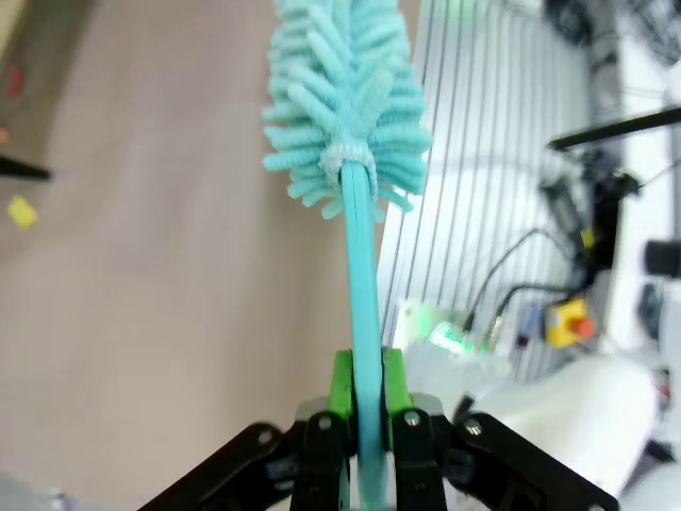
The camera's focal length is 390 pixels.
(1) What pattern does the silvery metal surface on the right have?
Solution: Parallel straight grooves
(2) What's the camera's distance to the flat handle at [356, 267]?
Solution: 125 millimetres
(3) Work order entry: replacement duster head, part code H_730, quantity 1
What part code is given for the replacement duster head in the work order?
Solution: H_730
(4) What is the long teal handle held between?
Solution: The teal handle is held between the gripper's green-tipped fingers.
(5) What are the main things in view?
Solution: A fluffy duster, a gripper, cables, a grooved metal surface and a yellow box with a red button
